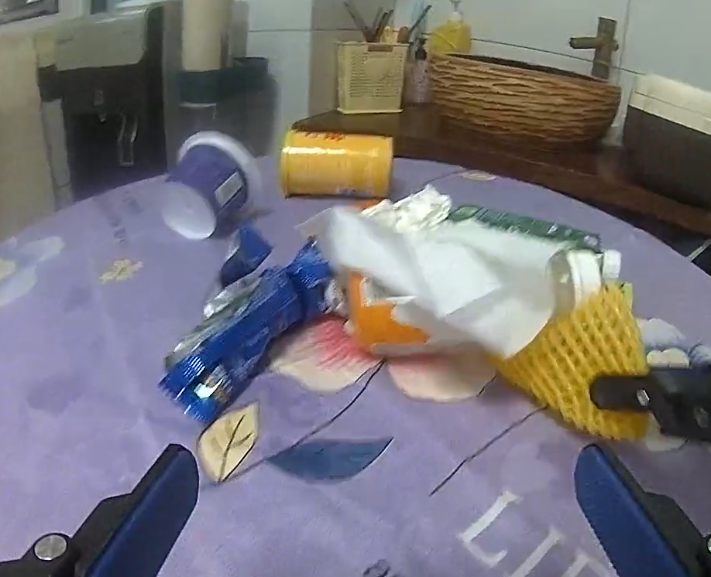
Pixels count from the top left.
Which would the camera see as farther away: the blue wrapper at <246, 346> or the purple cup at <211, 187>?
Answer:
purple cup
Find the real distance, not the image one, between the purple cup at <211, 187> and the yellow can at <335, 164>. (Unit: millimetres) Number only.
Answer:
134
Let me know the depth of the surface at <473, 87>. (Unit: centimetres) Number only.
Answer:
73
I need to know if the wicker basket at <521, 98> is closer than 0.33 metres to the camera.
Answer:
nope
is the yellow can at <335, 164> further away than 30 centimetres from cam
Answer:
yep
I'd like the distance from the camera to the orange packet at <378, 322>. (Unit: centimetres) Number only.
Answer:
26
